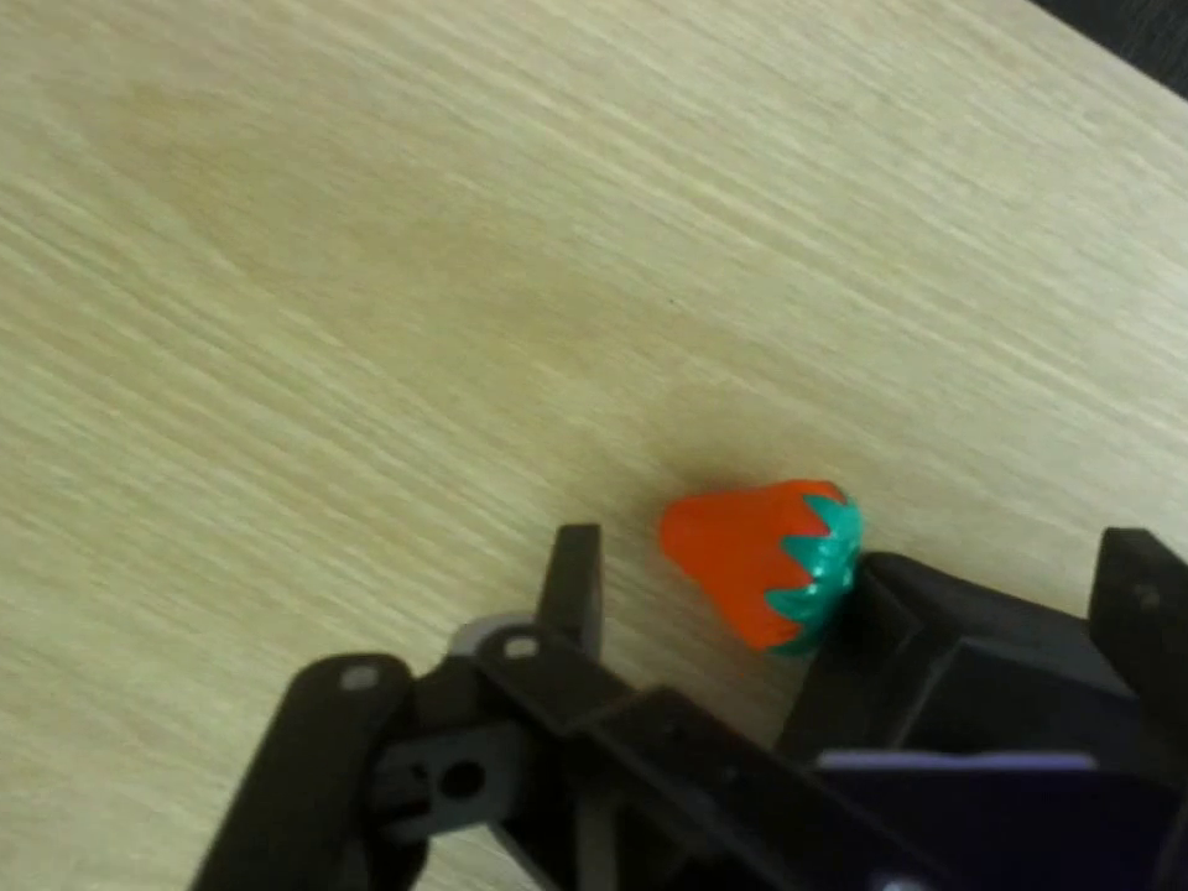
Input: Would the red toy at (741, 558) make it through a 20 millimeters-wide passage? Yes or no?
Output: No
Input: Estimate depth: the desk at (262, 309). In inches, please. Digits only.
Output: 9.3
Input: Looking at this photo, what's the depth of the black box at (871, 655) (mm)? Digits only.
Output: 206
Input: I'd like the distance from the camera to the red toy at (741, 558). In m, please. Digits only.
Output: 0.213
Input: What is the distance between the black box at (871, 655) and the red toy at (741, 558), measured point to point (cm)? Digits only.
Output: 3.7
